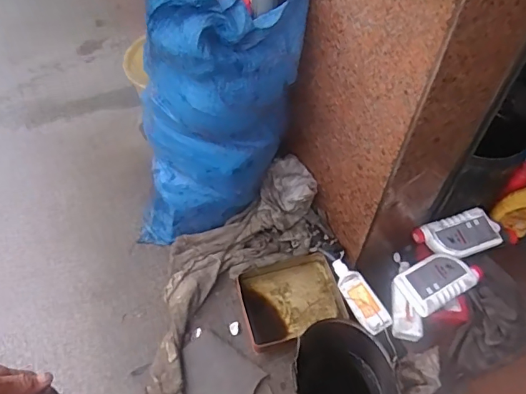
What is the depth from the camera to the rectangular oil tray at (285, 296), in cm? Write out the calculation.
Opposite edges: (243, 315), (336, 280)
Real size across the line of sight: about 27.3 cm
Size in the image = sqrt((336 - 243)^2 + (315 - 280)^2) = 99 px
Focal length: about 460 px
Distance = focal length * real size / size in the image = 460 * 27.3 / 99 = 126.8 cm
